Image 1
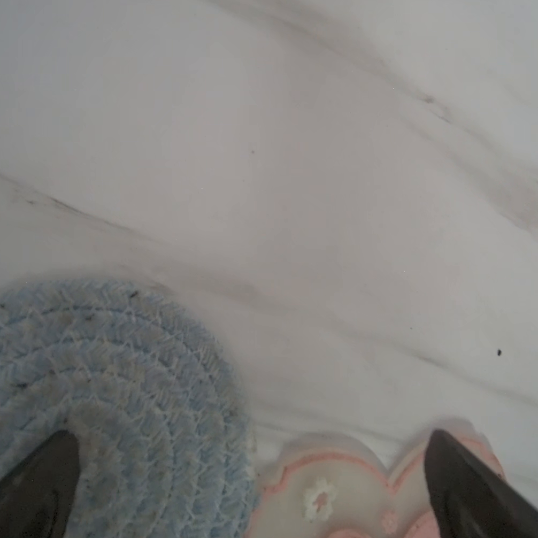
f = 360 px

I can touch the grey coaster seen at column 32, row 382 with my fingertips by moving 2.4 inches left, 0.4 inches up and 0.6 inches forward.
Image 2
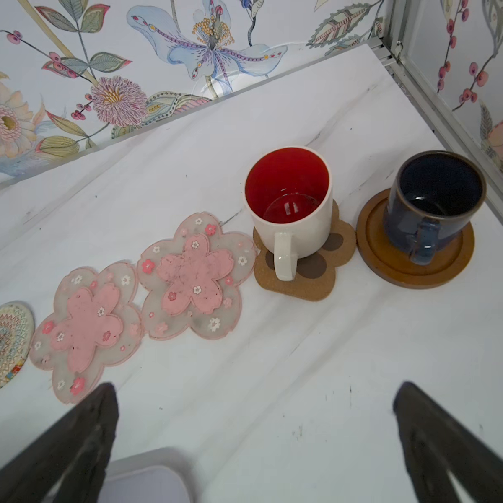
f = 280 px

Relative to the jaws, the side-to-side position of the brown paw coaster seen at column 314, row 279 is 2.7 inches right.
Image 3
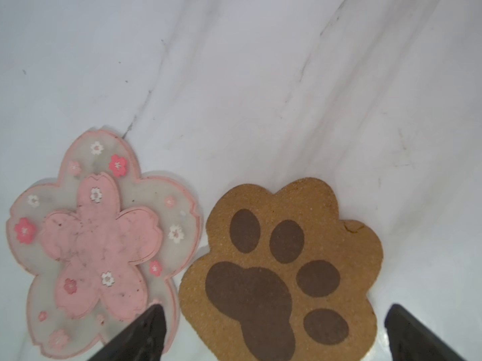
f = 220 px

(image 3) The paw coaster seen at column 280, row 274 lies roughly 1.8 inches from the fingertips.
